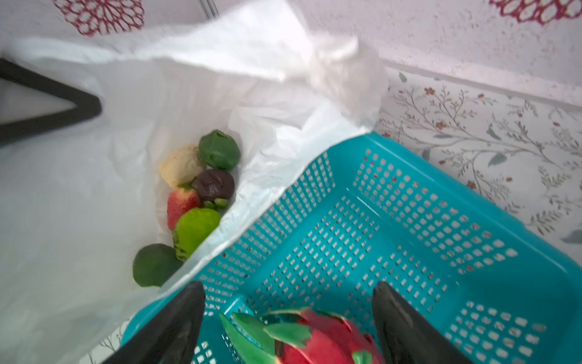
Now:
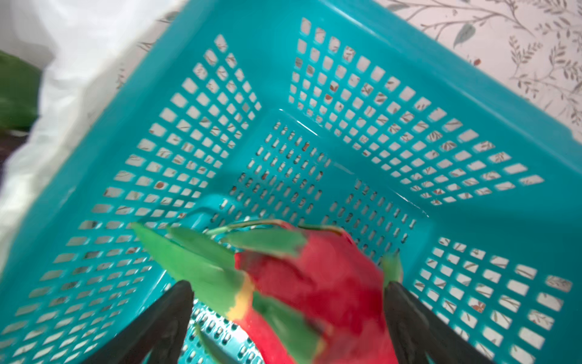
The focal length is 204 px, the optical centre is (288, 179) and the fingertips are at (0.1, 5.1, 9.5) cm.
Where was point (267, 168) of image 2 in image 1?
[334, 224]
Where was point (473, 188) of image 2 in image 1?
[481, 258]
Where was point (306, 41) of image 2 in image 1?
[368, 157]
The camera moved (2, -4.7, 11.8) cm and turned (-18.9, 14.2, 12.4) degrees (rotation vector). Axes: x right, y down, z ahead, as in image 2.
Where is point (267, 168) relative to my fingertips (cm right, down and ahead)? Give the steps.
Match in image 1: (334, 224)
Lens distortion: small, but non-square pixels can throw off triangulation
Depth ≈ 20.3 cm
Right of the camera = (x - centre x) · depth / focal length = (267 - 288) · 20.3 / 204 = -2.1 cm
Down from the camera = (y - centre y) · depth / focal length = (168 - 179) · 20.3 / 204 = -1.1 cm
From the fingertips = (right, down, depth) - fingertips = (-2.1, -1.1, 20.3) - (0.1, 5.1, 9.5) = (-2.2, -6.2, 10.8) cm
Between the fingers? no
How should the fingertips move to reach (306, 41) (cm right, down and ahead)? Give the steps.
Match in image 1: (368, 157)
Lens distortion: small, but non-square pixels can throw off triangulation
Depth ≈ 12.9 cm
Right of the camera ≈ 1.2 cm
Down from the camera ≈ -8.1 cm
From the fingertips = (right, down, depth) - fingertips = (1.2, -8.1, 12.9) - (0.1, 5.1, 9.5) = (1.1, -13.2, 3.4) cm
Between the fingers? no
